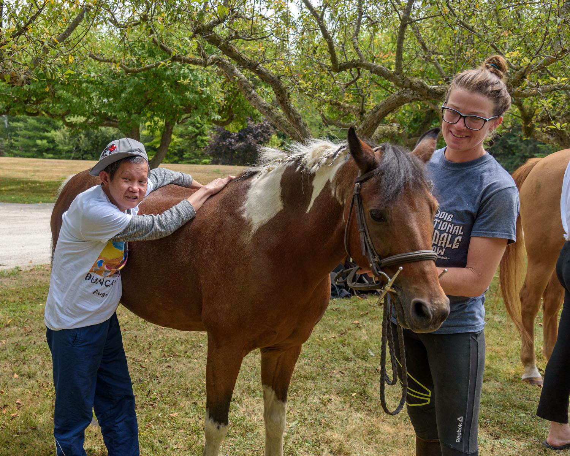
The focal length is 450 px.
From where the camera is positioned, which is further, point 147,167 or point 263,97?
point 263,97

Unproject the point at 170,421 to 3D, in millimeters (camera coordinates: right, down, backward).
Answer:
(-922, 1567, -3611)

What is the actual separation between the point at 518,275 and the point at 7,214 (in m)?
14.8

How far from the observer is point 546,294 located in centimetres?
452

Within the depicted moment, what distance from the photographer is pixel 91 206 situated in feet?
7.36

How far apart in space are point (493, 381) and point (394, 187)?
145 inches

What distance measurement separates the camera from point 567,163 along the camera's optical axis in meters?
4.31

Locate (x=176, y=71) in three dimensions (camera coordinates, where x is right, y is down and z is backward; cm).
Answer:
(-335, -482, -1376)

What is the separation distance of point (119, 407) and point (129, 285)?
791 mm

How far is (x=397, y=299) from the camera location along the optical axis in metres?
1.80

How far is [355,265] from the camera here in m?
2.46

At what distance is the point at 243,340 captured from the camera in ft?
7.66

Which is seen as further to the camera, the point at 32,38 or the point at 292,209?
the point at 32,38

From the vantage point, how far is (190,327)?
108 inches

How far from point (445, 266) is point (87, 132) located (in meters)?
38.2

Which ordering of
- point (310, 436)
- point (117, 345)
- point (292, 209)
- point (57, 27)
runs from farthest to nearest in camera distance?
point (57, 27), point (310, 436), point (117, 345), point (292, 209)

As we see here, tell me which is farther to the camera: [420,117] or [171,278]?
[420,117]

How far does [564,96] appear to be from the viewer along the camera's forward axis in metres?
7.60

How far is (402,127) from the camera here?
27.4 ft

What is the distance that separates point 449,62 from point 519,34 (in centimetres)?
174

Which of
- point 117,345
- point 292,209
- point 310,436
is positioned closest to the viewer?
point 292,209

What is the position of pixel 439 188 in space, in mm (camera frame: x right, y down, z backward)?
(725, -185, -2105)

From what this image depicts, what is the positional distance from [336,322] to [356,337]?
1.94 feet
